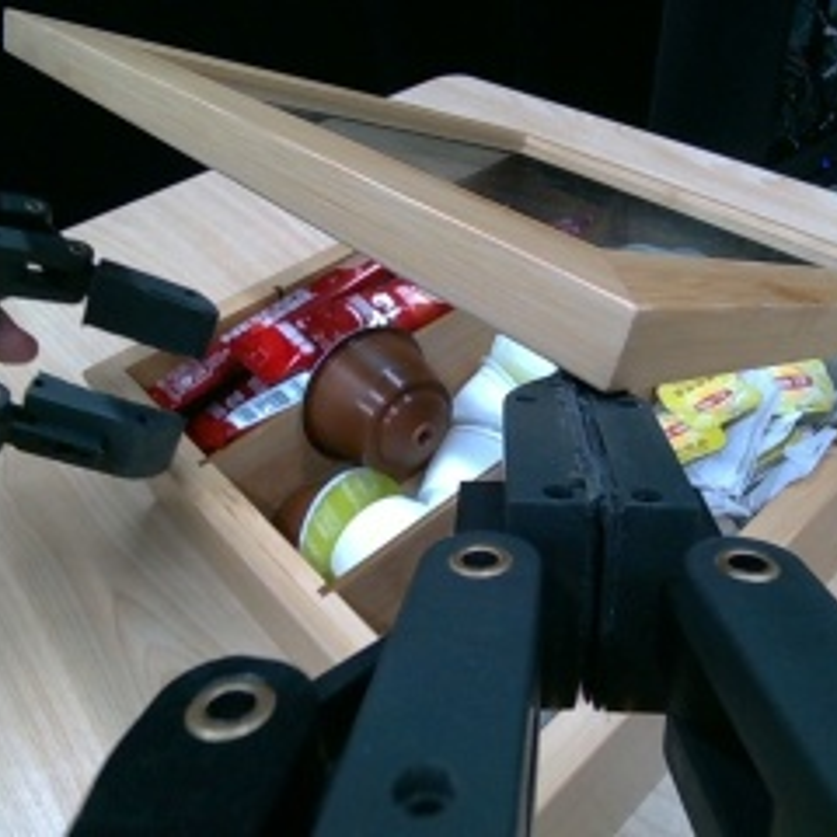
the brown coffee capsule @ <378, 402> width (real) (centimeters): 4.6
